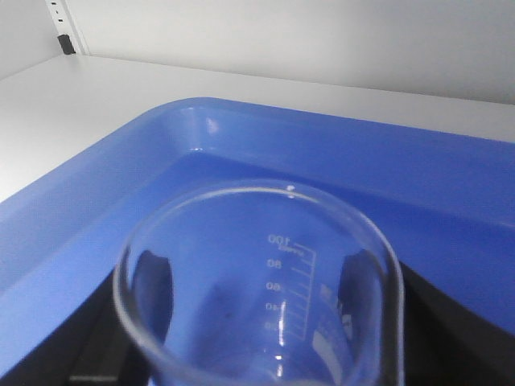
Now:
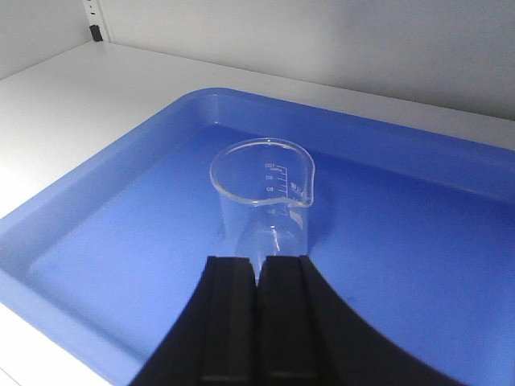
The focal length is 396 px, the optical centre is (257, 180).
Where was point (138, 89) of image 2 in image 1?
[102, 108]
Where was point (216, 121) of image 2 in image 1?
[198, 147]
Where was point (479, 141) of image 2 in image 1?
out of view
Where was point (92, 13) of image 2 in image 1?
[60, 20]
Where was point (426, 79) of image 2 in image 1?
[505, 68]
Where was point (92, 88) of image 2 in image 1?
[46, 110]
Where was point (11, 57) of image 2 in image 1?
out of view
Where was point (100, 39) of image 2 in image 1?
[72, 52]
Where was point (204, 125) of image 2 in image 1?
[181, 153]
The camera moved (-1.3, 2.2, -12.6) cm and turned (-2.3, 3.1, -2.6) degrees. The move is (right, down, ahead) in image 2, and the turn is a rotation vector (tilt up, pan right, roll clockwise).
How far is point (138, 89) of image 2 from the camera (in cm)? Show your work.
In image 1: (102, 108)
Lens distortion: small
With the camera's turn undone = (102, 108) rotated by (2.3, -3.1, 2.6) degrees = (79, 82)
Shift in x = 79 − 138 = -59 px
Pixels from centre = 79 − 257 = -178 px
Depth = (focal length × move right − pixels from centre × move ahead) / shift = (396 × (-1.3) − (-178) × (-12.6)) / (-59) = (-514.8 − 2242.8) / (-59) = -2757.6 / (-59) = 46.7 cm
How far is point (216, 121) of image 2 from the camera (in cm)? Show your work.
In image 1: (198, 147)
Lens distortion: small
With the camera's turn undone = (198, 147) rotated by (2.3, -3.1, 2.6) degrees = (178, 127)
Shift in x = 178 − 216 = -38 px
Pixels from centre = 178 − 257 = -79 px
Depth = (focal length × move right − pixels from centre × move ahead) / shift = (396 × (-1.3) − (-79) × (-12.6)) / (-38) = (-514.8 − 995.4) / (-38) = -1510.2 / (-38) = 39.7 cm
